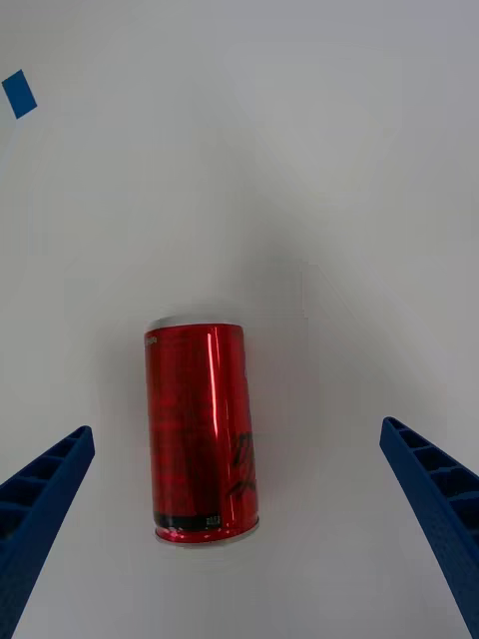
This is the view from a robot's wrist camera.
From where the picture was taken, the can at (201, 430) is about 17.9 cm away.
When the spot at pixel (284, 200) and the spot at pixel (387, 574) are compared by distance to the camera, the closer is the spot at pixel (387, 574).
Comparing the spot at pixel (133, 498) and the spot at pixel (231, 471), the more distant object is the spot at pixel (133, 498).
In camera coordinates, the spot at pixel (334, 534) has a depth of 20.7 cm.
